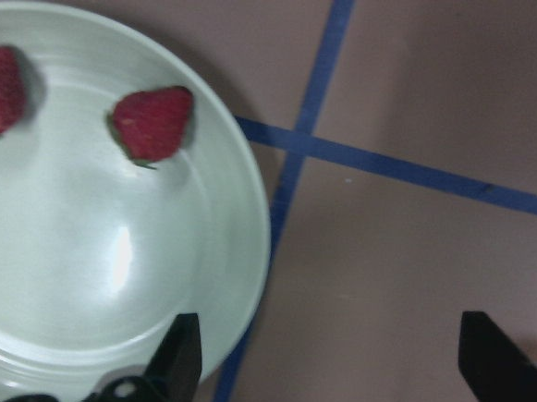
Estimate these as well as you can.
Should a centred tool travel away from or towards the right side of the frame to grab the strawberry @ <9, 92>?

Away from

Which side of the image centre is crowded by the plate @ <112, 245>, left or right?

Left

